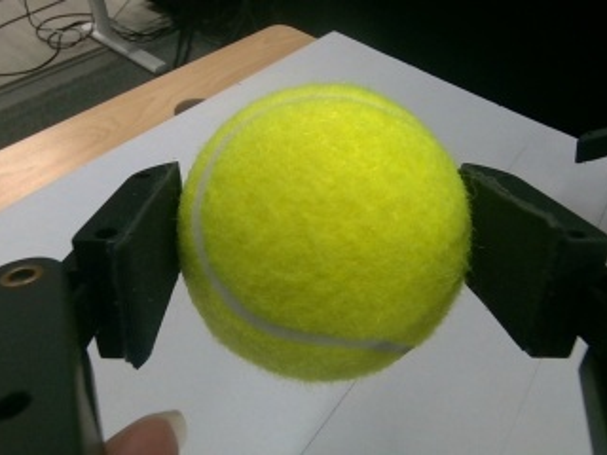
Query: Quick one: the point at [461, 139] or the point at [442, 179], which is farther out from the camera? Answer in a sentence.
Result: Depth comparison of the point at [442, 179] and the point at [461, 139]: the farther is the point at [461, 139].
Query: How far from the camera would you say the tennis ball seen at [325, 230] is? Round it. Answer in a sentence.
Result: Relative to the camera, the tennis ball seen at [325, 230] sits at a depth of 0.08 meters.
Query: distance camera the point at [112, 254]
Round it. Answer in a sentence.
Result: The point at [112, 254] appears at a camera distance of 0.07 meters.
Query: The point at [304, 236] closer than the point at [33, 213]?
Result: Yes.
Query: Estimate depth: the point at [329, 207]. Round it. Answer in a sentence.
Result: Looking through the camera, the point at [329, 207] is about 0.08 meters away.
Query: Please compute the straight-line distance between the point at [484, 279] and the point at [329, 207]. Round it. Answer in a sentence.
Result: The distance from the point at [484, 279] to the point at [329, 207] is 0.05 meters.
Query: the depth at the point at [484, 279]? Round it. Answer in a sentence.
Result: Relative to the camera, the point at [484, 279] sits at a depth of 0.10 meters.
